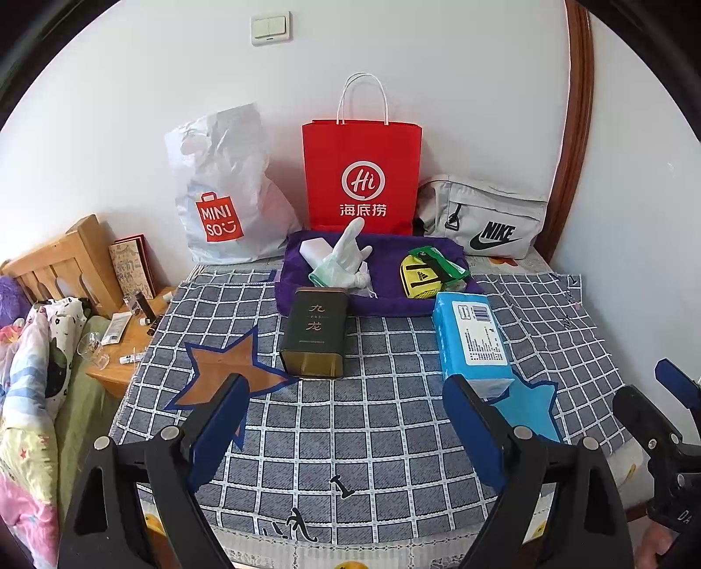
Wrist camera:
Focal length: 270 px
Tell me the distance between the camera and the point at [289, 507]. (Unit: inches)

About 9.0 inches

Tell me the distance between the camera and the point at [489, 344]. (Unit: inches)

About 12.9 inches

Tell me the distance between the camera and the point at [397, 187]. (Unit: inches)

About 19.7 inches

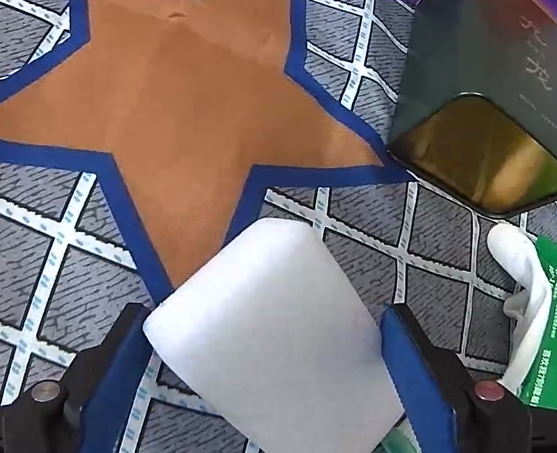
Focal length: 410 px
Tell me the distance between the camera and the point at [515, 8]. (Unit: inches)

About 6.0 inches

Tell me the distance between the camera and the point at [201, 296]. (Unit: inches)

About 3.8 inches

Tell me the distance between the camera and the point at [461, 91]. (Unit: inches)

About 5.1 inches

